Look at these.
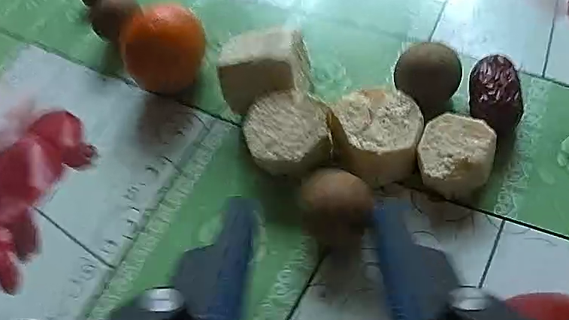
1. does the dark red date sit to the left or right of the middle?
Right
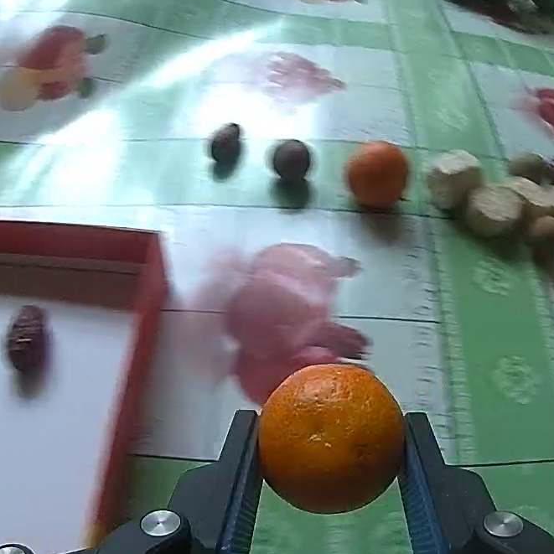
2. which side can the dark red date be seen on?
Left
